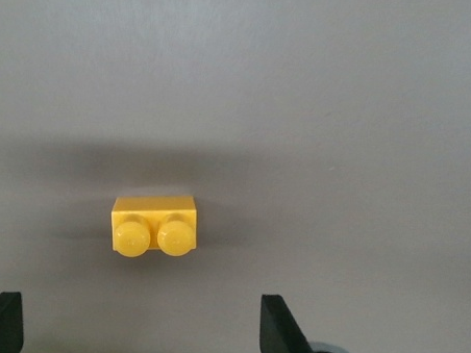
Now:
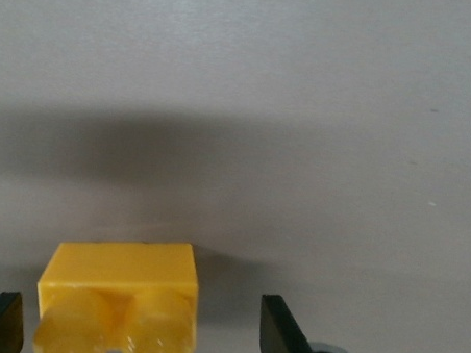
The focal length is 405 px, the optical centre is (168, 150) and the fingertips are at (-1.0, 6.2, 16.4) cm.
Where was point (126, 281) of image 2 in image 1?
[157, 210]
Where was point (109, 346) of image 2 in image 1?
[150, 244]
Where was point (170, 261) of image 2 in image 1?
[180, 203]
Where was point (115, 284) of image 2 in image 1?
[150, 212]
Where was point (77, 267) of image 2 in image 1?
[129, 206]
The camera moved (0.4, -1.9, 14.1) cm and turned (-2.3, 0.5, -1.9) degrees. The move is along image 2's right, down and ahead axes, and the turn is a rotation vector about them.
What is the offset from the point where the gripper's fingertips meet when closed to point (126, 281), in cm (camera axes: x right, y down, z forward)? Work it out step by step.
Match in image 1: (157, 210)
Lens distortion: small
Corrected for the turn = (157, 210) rotated by (2.3, -0.5, 1.9) degrees = (152, 193)
Disparity in y = 193 - 281 = -88 px
Pixels from centre = 193 - 150 = 43 px
Depth = (focal length · move down - pixels from centre · move ahead) / disparity = (405 · (-1.9) - 43 · 14.1) / (-88) = (-769.5 - 606.3) / (-88) = -1375.8 / (-88) = 15.6 cm
Right of the camera = (x - centre x) · depth / focal length = (126 - 168) · 15.6 / 405 = -1.6 cm
Down from the camera = (y - centre y) · depth / focal length = (281 - 150) · 15.6 / 405 = 5.0 cm
Offset = (right, down, depth) - fingertips = (-1.6, 5.0, 15.6) - (-1.0, 6.2, 16.4) = (-0.6, -1.2, -0.8) cm
Between the fingers? maybe
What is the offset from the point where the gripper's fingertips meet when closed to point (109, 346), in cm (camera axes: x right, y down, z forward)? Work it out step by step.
Match in image 1: (150, 244)
Lens distortion: small
Corrected for the turn = (150, 244) rotated by (2.3, -0.5, 1.9) degrees = (144, 226)
Disparity in y = 226 - 346 = -120 px
Pixels from centre = 226 - 150 = 76 px
Depth = (focal length · move down - pixels from centre · move ahead) / disparity = (405 · (-1.9) - 76 · 14.1) / (-120) = (-769.5 - 1071.6) / (-120) = -1841.1 / (-120) = 15.3 cm
Right of the camera = (x - centre x) · depth / focal length = (109 - 168) · 15.3 / 405 = -2.2 cm
Down from the camera = (y - centre y) · depth / focal length = (346 - 150) · 15.3 / 405 = 7.4 cm
Offset = (right, down, depth) - fingertips = (-2.2, 7.4, 15.3) - (-1.0, 6.2, 16.4) = (-1.2, 1.2, -1.1) cm
Between the fingers? maybe
